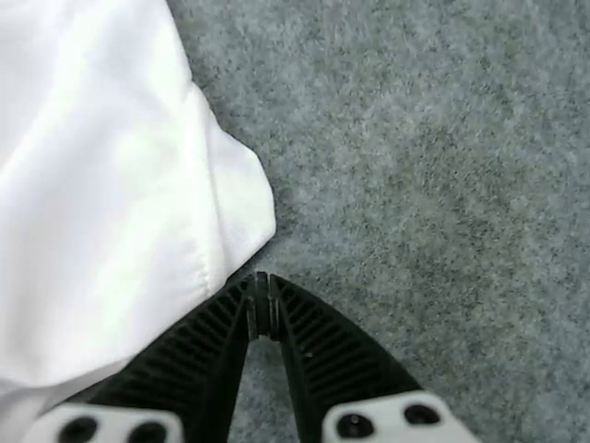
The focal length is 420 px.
viewer distance to the white shirt at 93,185 - 129 millimetres
nearest pick (the spot at 261,265, the spot at 107,209) - The spot at 107,209
the spot at 41,386 depth - 121 millimetres
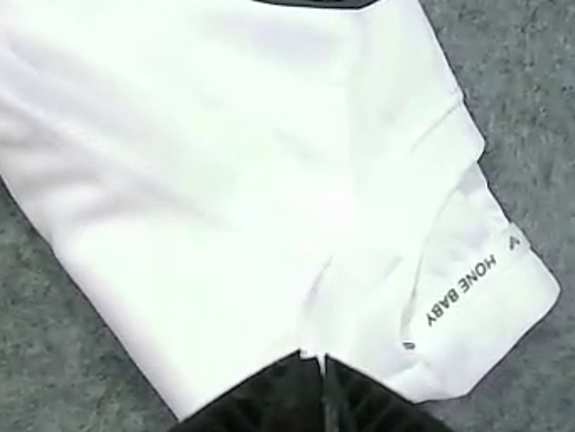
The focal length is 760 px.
viewer distance to the spot at 100,233 - 227 millimetres
the spot at 408,184 depth - 243 millimetres
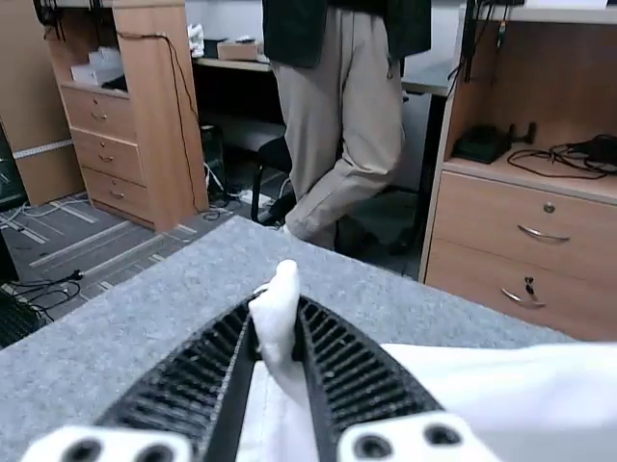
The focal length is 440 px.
viewer distance to the spot at 73,177 - 2146 millimetres
the spot at 17,159 depth - 1940 millimetres
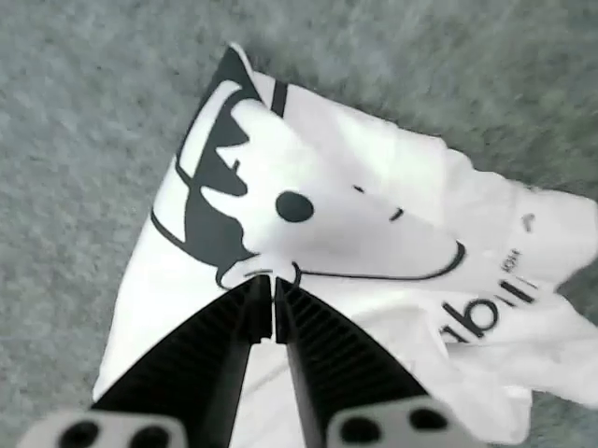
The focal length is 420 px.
viewer distance to the spot at 563,156 - 159 millimetres
the spot at 350,149 depth - 147 millimetres
